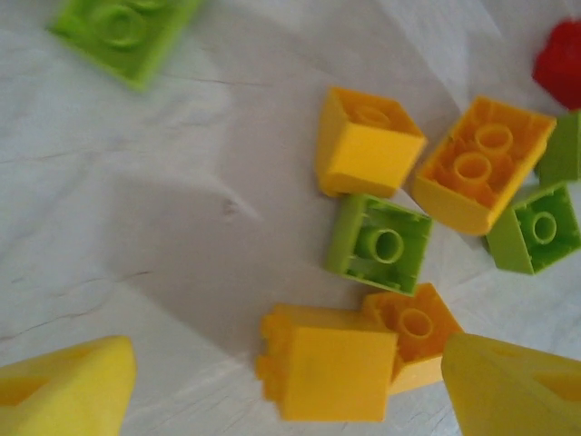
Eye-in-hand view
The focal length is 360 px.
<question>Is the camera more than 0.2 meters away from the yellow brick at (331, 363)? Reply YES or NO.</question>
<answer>NO</answer>
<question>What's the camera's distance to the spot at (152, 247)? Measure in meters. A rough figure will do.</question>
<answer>approx. 0.13 meters</answer>
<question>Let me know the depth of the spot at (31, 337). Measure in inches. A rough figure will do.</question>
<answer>approx. 5 inches</answer>
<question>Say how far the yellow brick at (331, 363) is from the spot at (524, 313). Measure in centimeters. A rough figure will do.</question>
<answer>approx. 12 centimeters</answer>
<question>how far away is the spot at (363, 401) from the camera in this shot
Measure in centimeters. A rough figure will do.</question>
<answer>approx. 12 centimeters</answer>
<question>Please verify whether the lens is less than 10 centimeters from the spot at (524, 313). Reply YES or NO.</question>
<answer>NO</answer>
